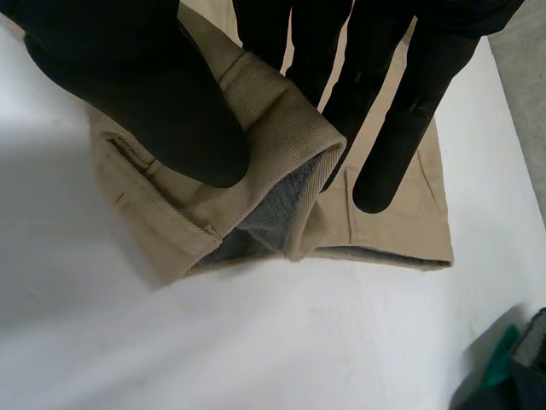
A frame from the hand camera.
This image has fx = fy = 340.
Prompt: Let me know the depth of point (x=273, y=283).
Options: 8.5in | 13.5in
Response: 8.5in

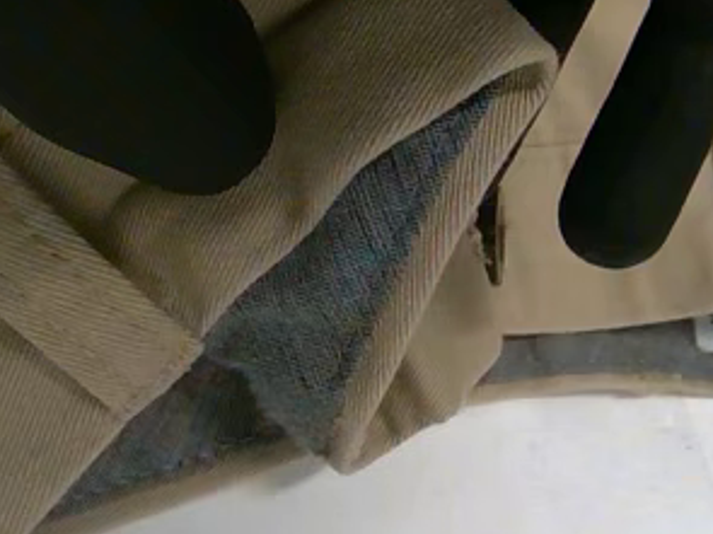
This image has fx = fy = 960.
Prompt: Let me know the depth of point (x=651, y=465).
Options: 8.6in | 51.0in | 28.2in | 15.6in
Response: 8.6in

